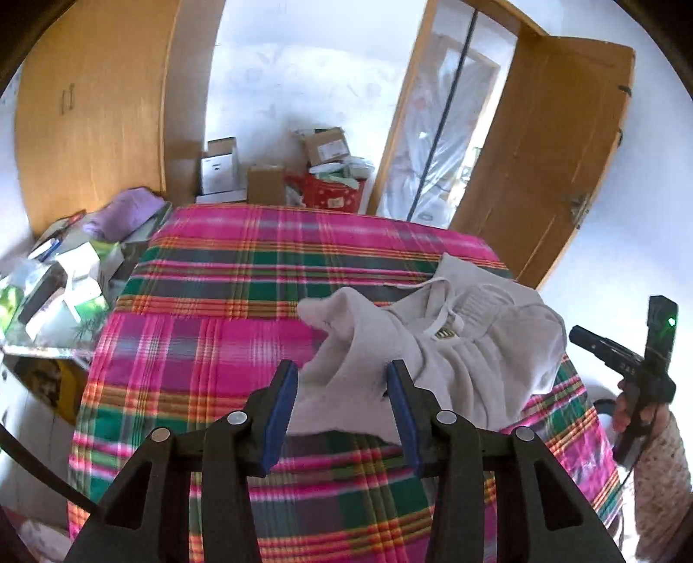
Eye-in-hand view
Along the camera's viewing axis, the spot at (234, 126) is 102.9 cm out.
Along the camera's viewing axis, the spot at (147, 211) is 62.3 cm out.
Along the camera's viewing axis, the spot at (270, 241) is 47.0 cm out.
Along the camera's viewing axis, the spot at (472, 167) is 166.7 cm out.
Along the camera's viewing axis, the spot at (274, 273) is 40.7 cm out.
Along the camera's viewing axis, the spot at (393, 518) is 18.1 cm out.
